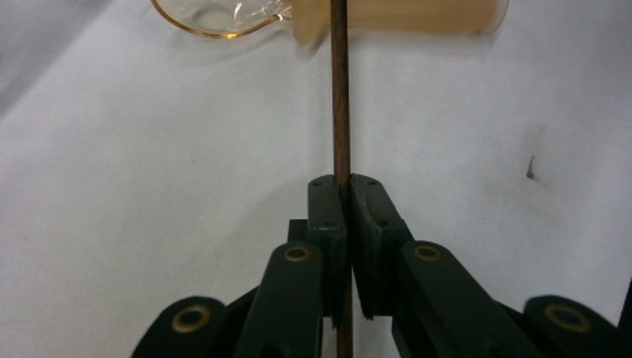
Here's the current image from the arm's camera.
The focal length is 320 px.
### Give me the range from the camera to the brown chopstick at (340, 96). Answer in centimetres. Digits only.
9.6

### Taking 20 cm as the threshold, is pixel (354, 328) beyond it from the camera?
No

### Quick one: depth of pixel (488, 225), in centimetres? Digits only.
11.5

### Camera distance of pixel (115, 114), in centimetres? Digits only.
11.9

### Which is nearer in depth, pixel (380, 293) or pixel (377, 17)?
pixel (380, 293)

### what is distance of pixel (519, 206) to the camera
Answer in centimetres. Digits only.
11.8

### How far back from the lens is pixel (313, 170), in centimetres? Digits only.
11.7

